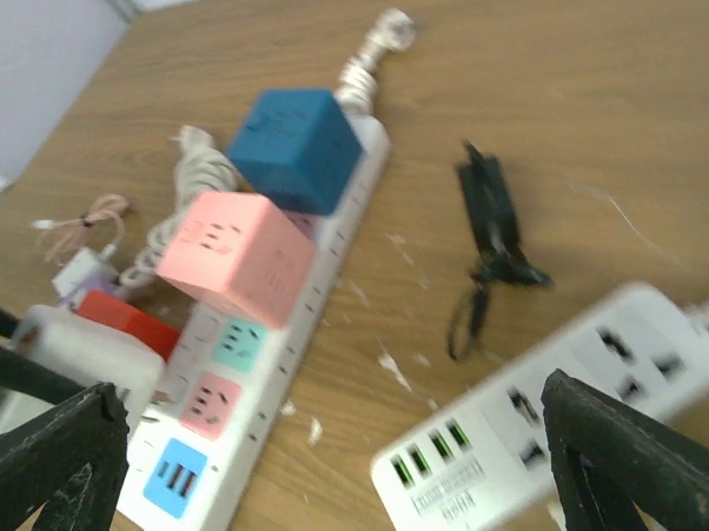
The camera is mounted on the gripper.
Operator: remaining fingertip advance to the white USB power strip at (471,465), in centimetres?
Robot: It's 6.9 cm.
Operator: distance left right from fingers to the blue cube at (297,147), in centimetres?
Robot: 2.2 cm to the left or so.
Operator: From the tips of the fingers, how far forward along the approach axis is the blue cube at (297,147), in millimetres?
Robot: Estimated 194 mm.
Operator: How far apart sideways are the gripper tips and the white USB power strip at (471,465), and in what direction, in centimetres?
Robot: For the white USB power strip at (471,465): 6.1 cm to the right.
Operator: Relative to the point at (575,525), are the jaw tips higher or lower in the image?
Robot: The jaw tips are higher in the image.
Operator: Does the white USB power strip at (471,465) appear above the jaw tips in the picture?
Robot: No.
